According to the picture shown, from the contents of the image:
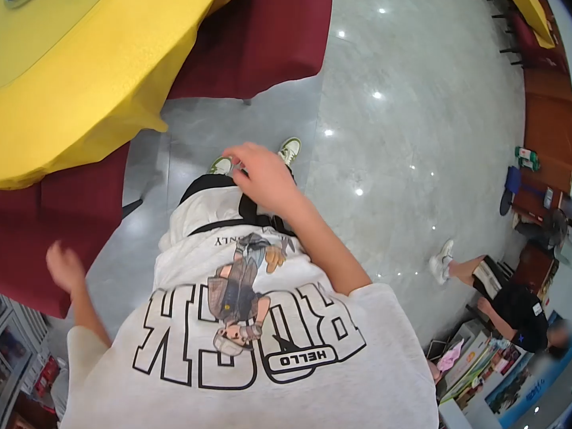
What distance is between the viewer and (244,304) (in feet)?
0.80

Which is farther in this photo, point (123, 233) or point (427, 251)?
point (427, 251)

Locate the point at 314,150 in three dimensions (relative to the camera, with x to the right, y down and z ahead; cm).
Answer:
(18.0, -38.8, 144.7)

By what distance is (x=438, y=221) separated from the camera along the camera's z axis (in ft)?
6.58

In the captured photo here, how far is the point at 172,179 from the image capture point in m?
1.31

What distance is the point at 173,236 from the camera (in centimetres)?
44.5

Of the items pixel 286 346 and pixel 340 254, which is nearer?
pixel 286 346

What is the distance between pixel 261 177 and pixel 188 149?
110.6 cm

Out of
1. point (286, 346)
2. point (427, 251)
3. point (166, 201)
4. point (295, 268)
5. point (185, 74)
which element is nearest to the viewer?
point (286, 346)

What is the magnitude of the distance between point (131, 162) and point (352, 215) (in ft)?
4.89

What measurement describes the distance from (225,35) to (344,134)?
0.98 meters

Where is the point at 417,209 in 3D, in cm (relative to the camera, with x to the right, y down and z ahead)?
(112.7, -3.9, 186.6)

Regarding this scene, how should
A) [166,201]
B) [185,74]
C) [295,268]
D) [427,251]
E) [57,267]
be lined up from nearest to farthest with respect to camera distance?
1. [295,268]
2. [57,267]
3. [185,74]
4. [166,201]
5. [427,251]

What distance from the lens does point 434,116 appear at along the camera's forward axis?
1.64 meters

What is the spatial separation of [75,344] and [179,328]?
0.690 ft

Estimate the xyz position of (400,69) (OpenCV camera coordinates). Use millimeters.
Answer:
(835, -992, 1353)

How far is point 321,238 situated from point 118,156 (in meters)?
0.85

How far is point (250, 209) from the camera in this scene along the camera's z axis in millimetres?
422

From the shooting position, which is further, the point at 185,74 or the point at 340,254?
the point at 185,74

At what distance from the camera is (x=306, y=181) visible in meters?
1.51

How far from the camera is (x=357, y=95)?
4.530ft

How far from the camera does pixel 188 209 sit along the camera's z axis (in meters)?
0.47

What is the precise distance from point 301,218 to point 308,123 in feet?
3.80
